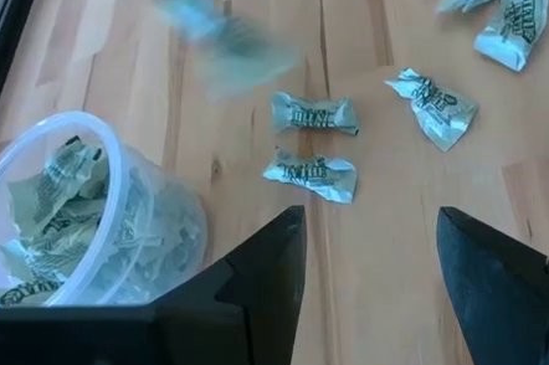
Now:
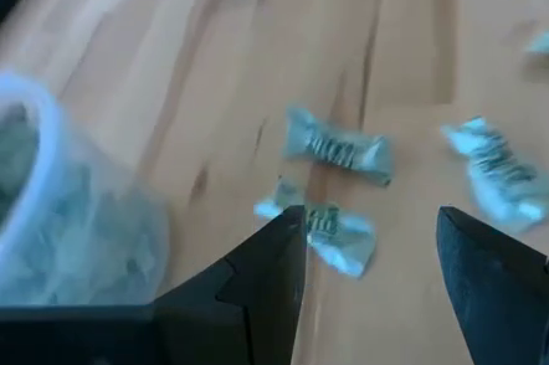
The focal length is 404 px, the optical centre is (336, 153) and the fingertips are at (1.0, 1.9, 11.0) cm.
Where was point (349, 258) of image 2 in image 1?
[340, 190]
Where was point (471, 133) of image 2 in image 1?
[407, 80]
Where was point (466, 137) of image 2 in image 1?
[404, 84]
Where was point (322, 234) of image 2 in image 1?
[316, 179]
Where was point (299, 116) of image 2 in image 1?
[280, 99]
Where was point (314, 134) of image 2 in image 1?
[294, 109]
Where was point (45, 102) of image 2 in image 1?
[100, 126]
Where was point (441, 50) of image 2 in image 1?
[376, 23]
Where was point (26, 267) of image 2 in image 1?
[116, 248]
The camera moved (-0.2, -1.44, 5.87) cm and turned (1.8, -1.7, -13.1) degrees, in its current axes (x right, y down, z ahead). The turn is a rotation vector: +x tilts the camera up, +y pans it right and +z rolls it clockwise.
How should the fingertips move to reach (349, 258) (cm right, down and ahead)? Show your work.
Match in image 1: (340, 190)
Lens distortion: small
Corrected for the turn = (340, 190) rotated by (-1.8, 1.7, 13.1) degrees = (342, 204)
Shift in y = 204 − 258 = -54 px
Pixels from centre = 204 − 153 = 51 px
Depth = (focal length × move down − pixels from centre × move ahead) / shift = (404 × (-1.44) − 51 × 5.87) / (-54) = (-581.76 − 299.37) / (-54) = -881.13 / (-54) = 16.3 cm
Right of the camera = (x − centre x) × depth / focal length = (349 − 336) × 16.3 / 404 = 0.5 cm
Down from the camera = (y − centre y) × depth / focal length = (258 − 153) × 16.3 / 404 = 4.2 cm
Offset = (right, down, depth) − fingertips = (0.5, 4.2, 16.3) − (1.0, 1.9, 11.0) = (-0.5, 2.3, 5.3) cm
Between the fingers? no
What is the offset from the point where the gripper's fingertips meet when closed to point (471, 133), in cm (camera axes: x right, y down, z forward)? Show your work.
Match in image 1: (407, 80)
Lens distortion: small
Corrected for the turn = (407, 80) rotated by (-1.8, 1.7, 13.1) degrees = (432, 112)
Shift in x = 432 − 471 = -39 px
Pixels from centre = 432 − 336 = 96 px
Depth = (focal length × move right − pixels from centre × move ahead) / shift = (404 × (-0.2) − 96 × 5.87) / (-39) = (-80.8 − 563.52) / (-39) = -644.32 / (-39) = 16.5 cm
Right of the camera = (x − centre x) × depth / focal length = (471 − 336) × 16.5 / 404 = 5.5 cm
Down from the camera = (y − centre y) × depth / focal length = (133 − 153) × 16.5 / 404 = -0.8 cm
Offset = (right, down, depth) − fingertips = (5.5, -0.8, 16.5) − (1.0, 1.9, 11.0) = (4.5, -2.7, 5.5) cm
Between the fingers? no
